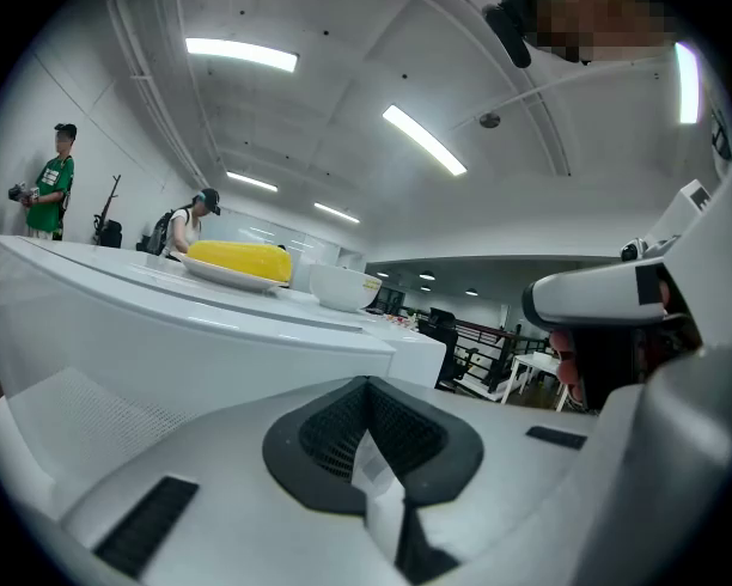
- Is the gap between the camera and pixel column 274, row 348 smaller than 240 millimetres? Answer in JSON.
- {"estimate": true}
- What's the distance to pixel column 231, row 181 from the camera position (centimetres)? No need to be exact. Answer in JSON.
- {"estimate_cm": 394}
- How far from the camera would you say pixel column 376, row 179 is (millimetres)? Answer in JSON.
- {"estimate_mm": 3834}
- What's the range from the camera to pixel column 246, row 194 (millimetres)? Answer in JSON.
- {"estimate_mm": 4186}
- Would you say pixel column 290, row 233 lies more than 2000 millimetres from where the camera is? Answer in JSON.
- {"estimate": true}
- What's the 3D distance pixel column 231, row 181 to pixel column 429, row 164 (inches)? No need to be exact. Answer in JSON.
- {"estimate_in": 205}
